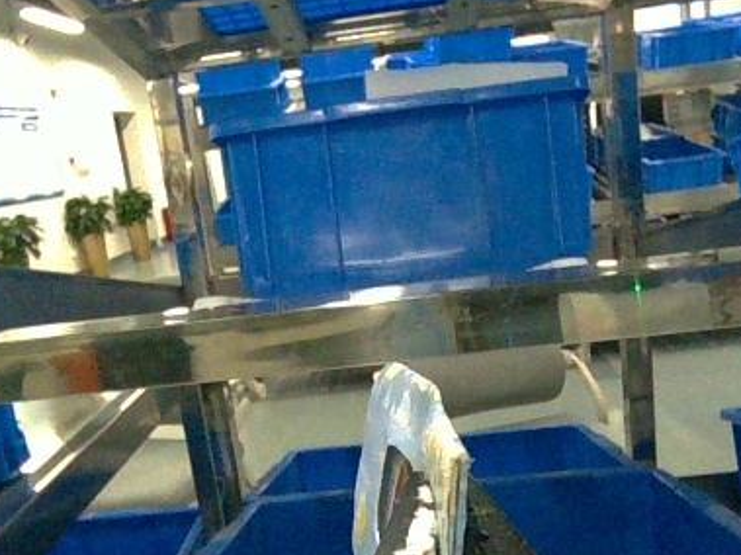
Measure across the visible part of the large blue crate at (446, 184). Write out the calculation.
Real span ≈ 32.6 cm
Edges: (234, 210), (584, 168)
Apparent span = √((584 - 234)² + (210 - 168)²) = 353 px
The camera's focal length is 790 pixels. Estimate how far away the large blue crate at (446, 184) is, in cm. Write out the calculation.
Distance from the camera = focal length × real span / apparent span = 790 × 32.6 / 353 = 73.0 cm
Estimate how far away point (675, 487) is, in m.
0.791
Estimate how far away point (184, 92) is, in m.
1.109
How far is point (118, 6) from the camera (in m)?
0.884
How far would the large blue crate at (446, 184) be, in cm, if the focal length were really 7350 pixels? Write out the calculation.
Distance from the camera = focal length × real span / apparent span = 7350 × 32.6 / 353 = 678.8 cm
